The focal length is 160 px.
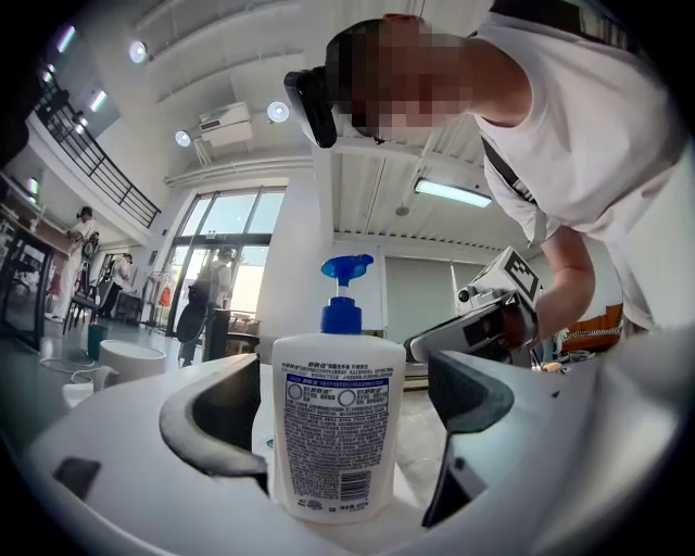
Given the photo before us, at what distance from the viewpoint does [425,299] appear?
3413mm

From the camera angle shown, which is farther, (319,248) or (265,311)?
(319,248)

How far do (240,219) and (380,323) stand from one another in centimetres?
452.1

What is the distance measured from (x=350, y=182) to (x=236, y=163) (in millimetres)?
4136

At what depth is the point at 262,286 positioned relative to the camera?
306.8 centimetres

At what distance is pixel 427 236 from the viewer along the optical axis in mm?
3530

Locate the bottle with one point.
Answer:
[336,436]

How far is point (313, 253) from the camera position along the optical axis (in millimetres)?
3421

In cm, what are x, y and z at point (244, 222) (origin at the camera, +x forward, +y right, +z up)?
(400.3, -279.2, 150.7)

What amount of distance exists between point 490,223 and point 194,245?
7488 mm

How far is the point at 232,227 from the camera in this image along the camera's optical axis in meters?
3.929

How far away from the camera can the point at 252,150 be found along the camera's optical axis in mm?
4318

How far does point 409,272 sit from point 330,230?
2010 millimetres

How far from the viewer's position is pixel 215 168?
380.4 cm

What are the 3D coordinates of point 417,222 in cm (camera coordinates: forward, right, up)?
(309.3, 146.2, 110.9)

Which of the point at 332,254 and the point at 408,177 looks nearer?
the point at 408,177

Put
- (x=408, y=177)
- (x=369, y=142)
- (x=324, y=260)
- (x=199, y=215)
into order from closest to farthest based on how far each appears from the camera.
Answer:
(x=369, y=142) → (x=408, y=177) → (x=324, y=260) → (x=199, y=215)

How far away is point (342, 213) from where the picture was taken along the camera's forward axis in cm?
301.2
